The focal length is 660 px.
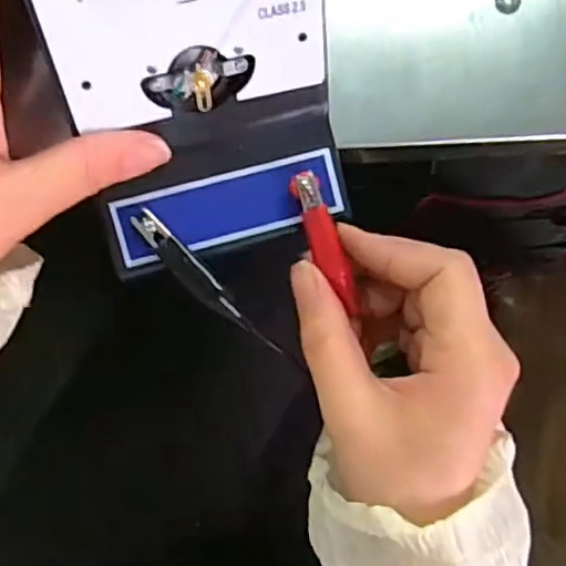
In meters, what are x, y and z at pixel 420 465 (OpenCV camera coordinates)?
(0.050, 0.067, 0.238)

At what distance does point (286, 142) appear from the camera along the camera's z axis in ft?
0.849

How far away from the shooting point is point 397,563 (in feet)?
0.841

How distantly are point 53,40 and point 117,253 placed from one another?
78 millimetres

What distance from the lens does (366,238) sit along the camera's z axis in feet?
0.824

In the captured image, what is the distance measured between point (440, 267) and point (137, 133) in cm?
11.8

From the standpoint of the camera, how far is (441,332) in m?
0.234

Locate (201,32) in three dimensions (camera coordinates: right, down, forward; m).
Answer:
(-0.028, -0.084, 0.222)

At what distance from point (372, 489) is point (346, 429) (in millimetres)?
24

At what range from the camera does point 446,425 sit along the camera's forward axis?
0.766ft

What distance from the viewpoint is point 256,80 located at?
9.42 inches

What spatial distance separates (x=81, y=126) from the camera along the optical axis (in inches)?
9.06

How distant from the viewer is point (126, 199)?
0.821 ft

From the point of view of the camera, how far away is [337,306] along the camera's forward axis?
0.251m

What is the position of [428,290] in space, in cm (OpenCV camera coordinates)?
(5.2, 0.3, 23.9)
